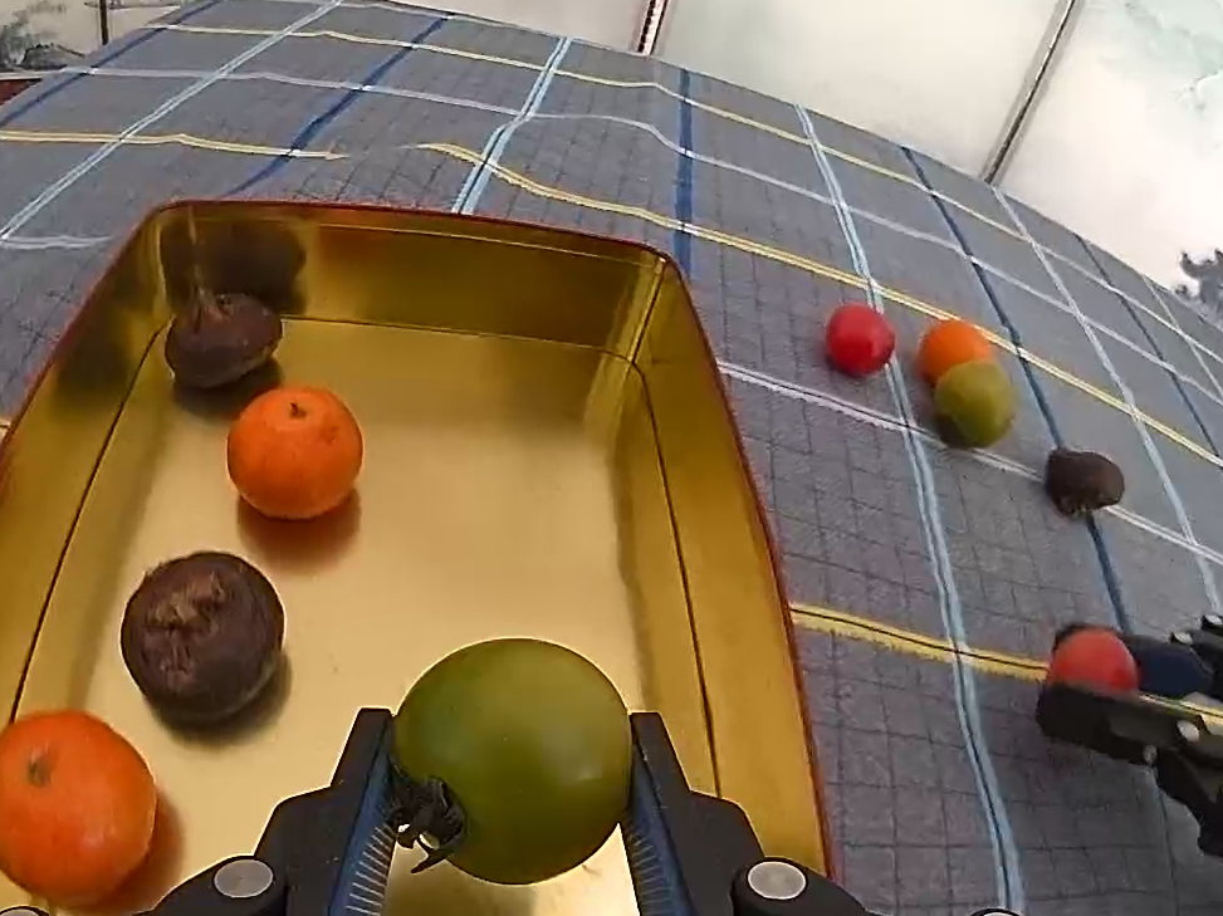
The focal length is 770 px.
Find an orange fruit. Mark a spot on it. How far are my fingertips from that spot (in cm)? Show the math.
Where the fingertips would meet: pixel (503, 728), depth: about 13.1 cm
Orange fruit: pixel (296, 442), depth: about 19.3 cm
Ahead = object depth - fingertip depth = 19.3 - 13.1 = 6.2 cm
Right of the fingertips: about -5.4 cm
Down from the fingertips: about -5.7 cm
Straight-line distance = sqrt(ahead^2 + right^2 + down^2) = sqrt(6.2^2 + (-5.4)^2 + (-5.7)^2) = 10.0 cm
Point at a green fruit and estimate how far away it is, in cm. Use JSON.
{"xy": [518, 725], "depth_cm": 10.0}
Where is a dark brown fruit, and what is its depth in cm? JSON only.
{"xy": [204, 618], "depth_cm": 15.9}
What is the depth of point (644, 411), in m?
0.255
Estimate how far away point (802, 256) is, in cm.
36.5
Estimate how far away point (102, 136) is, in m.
0.346
